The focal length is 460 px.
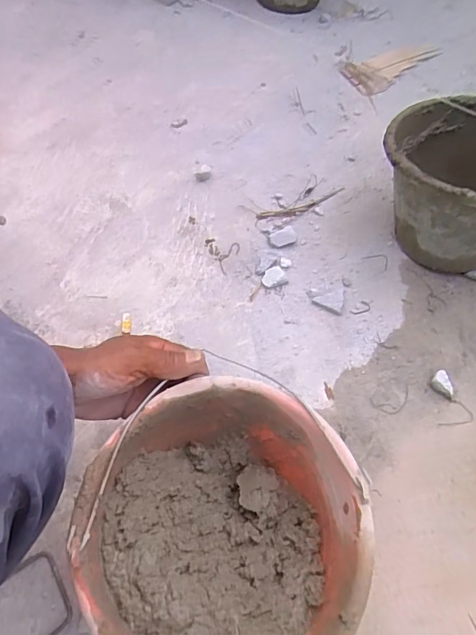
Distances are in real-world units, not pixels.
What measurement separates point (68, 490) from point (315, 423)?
29.9cm

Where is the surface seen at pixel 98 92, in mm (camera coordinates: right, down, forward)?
(-274, -442, 913)

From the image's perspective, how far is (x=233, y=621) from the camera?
34.7 centimetres

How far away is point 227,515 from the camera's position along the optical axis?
0.453m

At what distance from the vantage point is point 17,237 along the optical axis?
71.1 centimetres

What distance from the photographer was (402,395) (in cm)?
61.1

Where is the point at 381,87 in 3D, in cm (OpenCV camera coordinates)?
(29.1, -46.7, 94.2)

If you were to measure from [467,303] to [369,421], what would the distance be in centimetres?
25.0

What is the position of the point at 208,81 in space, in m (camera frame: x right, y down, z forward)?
(-0.060, -0.479, 0.943)

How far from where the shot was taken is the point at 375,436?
0.581 metres

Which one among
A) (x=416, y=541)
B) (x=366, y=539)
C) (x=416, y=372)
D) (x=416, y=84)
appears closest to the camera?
(x=366, y=539)

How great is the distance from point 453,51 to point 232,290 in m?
0.786

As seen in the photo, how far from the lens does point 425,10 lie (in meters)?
1.035

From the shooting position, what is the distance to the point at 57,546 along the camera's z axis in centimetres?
49.4

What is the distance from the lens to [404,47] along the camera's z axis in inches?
38.55

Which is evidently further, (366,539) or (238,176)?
(238,176)

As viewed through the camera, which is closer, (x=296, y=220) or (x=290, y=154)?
(x=296, y=220)

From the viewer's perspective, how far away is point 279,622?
0.358 m

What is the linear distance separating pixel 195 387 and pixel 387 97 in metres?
0.792

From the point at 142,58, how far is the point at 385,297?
2.452ft

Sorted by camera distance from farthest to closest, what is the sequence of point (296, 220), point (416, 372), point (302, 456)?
1. point (296, 220)
2. point (416, 372)
3. point (302, 456)

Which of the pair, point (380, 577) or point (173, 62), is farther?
point (173, 62)

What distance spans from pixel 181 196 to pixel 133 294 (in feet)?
0.674
